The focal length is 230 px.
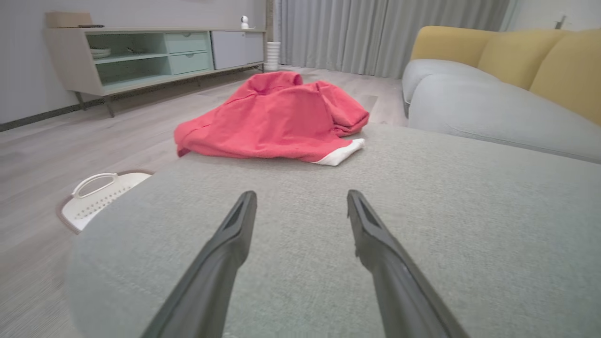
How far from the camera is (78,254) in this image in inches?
8.51

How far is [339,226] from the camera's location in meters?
0.221

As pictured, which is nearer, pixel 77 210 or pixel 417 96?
pixel 77 210

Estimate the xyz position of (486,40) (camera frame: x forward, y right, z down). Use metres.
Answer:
(2.135, 1.805, -1.348)

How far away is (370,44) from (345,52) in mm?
373

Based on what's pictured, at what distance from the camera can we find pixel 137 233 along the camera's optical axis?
0.731 feet

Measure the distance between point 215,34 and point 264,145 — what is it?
2227mm

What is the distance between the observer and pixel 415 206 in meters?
0.241

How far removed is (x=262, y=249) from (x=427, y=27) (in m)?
3.158

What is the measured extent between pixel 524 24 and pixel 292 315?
3.334 meters

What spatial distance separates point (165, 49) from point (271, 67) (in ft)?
5.533

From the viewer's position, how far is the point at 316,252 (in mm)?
200

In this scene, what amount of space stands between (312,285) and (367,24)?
12.792 ft

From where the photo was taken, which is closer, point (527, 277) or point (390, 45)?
point (527, 277)

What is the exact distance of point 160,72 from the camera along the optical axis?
69.65 inches

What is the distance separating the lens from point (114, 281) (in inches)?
7.42

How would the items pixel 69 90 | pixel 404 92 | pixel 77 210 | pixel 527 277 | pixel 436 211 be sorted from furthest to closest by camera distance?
pixel 404 92 → pixel 69 90 → pixel 77 210 → pixel 436 211 → pixel 527 277

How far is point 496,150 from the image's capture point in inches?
14.36

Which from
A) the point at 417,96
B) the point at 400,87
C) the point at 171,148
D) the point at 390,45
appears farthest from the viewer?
the point at 390,45

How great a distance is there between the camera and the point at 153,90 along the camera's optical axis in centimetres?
204.9

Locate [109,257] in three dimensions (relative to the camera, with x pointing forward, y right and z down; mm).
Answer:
(206, -178, 73)

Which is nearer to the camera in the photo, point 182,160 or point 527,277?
point 527,277

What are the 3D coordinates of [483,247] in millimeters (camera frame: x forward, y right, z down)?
(200, 164, 61)
